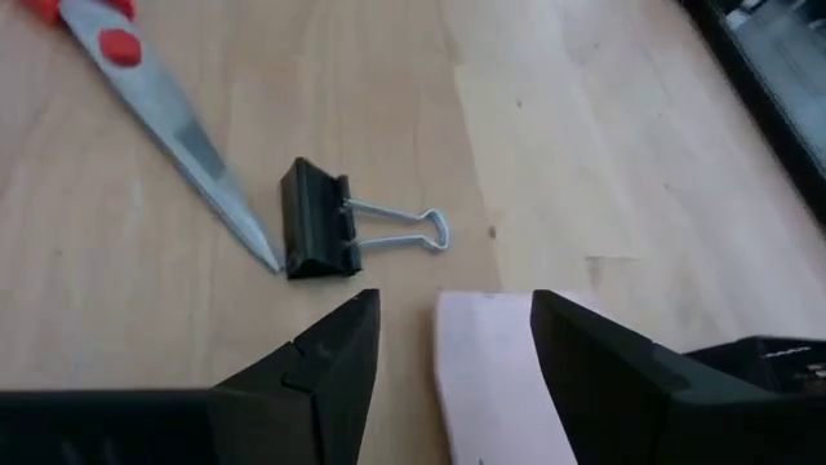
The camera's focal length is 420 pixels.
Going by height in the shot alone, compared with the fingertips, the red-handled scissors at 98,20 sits higher.
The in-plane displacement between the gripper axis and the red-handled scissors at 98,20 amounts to 109 mm left and 73 mm up.
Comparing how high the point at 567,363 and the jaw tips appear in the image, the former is lower.
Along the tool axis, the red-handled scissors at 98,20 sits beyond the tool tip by 47 mm.
